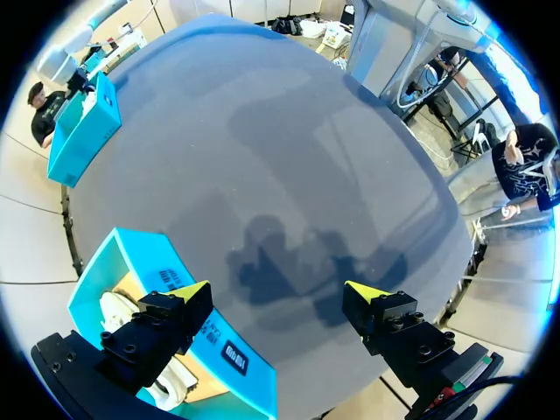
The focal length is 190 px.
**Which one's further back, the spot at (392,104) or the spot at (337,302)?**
spot at (392,104)

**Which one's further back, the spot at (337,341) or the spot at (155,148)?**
spot at (155,148)

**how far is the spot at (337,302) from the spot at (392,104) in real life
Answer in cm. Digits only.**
103

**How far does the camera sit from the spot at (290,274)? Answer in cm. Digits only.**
32

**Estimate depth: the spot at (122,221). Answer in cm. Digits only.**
32

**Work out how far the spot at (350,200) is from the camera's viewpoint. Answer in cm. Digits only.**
35

